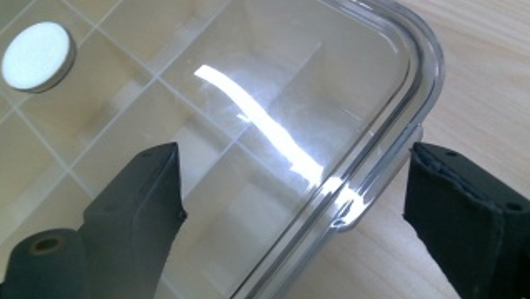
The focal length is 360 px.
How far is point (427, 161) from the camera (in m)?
0.088
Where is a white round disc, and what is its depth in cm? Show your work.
Pixel: (35, 57)
Edge pixels: (10, 86), (66, 30)
Apparent span = sqrt((66 - 10)^2 + (86 - 30)^2) = 79 px
Physical span: about 3.5 cm
Distance = focal length * physical span / apparent span = 360 * 3.5 / 79 = 15.9 cm
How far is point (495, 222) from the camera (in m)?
0.067
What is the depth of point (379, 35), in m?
0.138
